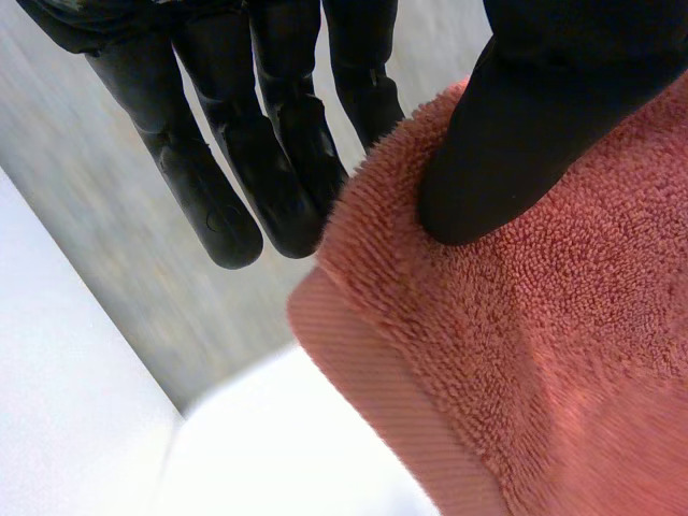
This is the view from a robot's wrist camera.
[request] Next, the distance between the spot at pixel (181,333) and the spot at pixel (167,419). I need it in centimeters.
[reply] 13.2 centimetres
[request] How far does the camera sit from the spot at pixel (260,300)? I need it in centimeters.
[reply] 70.0 centimetres
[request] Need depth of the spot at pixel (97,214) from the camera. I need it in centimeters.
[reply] 62.1 centimetres
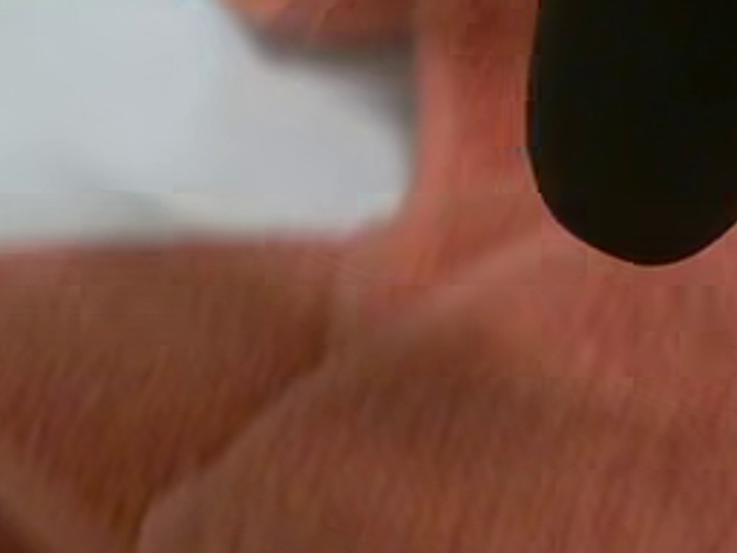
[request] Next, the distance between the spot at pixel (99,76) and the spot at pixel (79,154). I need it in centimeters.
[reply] 3.6 centimetres
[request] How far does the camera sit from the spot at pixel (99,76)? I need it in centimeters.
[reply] 33.9 centimetres
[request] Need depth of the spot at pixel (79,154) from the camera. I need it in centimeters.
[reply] 31.5 centimetres
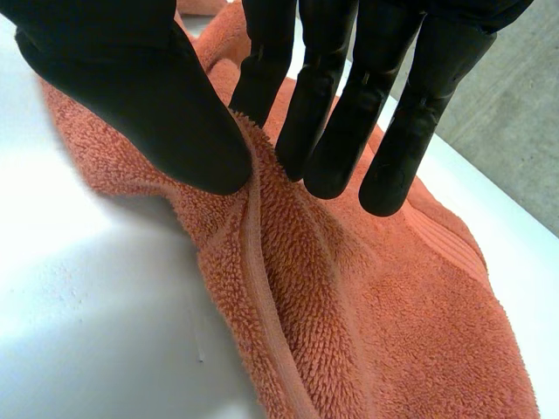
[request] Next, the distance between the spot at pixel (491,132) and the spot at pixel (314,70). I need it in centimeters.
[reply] 58.4 centimetres
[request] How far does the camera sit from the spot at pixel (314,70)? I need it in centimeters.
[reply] 13.3 centimetres
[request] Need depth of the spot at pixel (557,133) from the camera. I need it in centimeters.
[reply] 52.7 centimetres
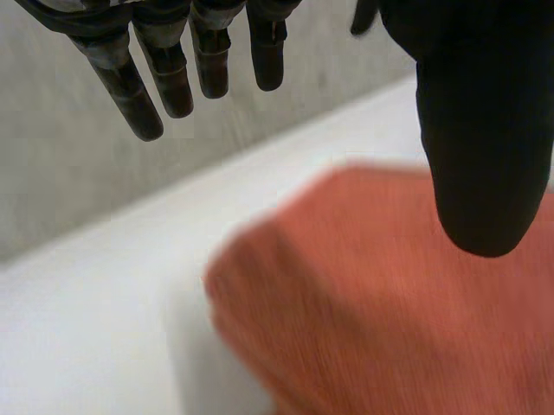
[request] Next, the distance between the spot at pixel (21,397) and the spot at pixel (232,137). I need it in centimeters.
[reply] 50.4 centimetres
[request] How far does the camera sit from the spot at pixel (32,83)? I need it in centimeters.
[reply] 51.4 centimetres
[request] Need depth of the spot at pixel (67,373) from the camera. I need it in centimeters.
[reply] 29.6 centimetres
